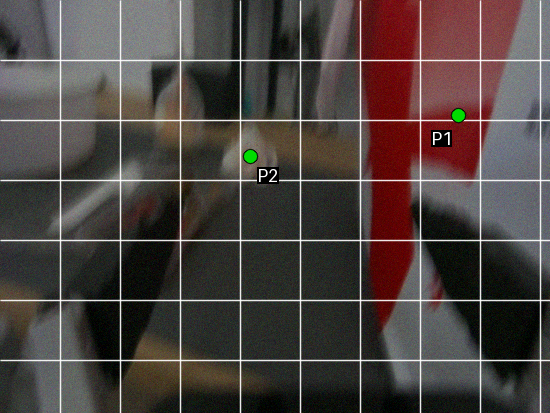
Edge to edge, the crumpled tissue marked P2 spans 8.6 cm.
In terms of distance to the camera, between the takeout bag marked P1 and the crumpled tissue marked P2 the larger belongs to the crumpled tissue.
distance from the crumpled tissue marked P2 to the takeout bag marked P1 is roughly 35.7 cm
